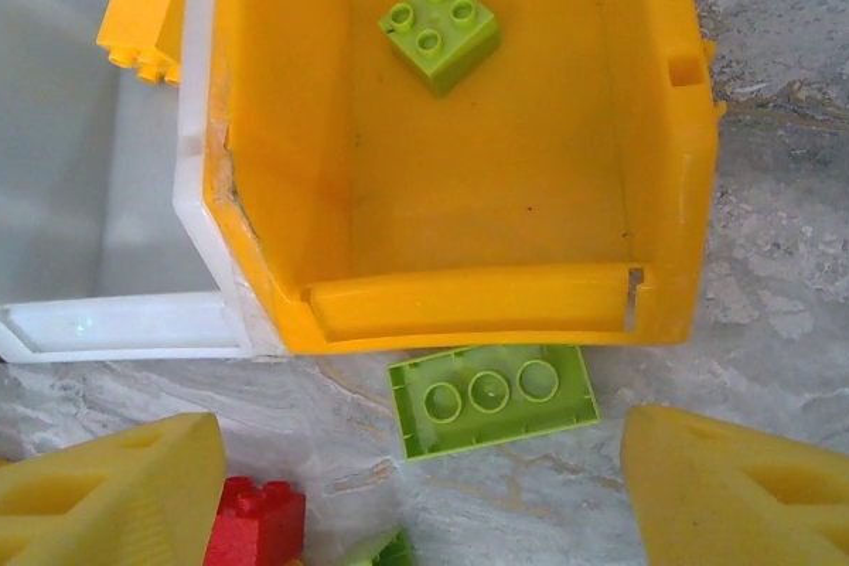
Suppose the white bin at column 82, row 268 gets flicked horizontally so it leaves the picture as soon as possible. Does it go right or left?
left

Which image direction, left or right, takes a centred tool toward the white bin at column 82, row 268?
left

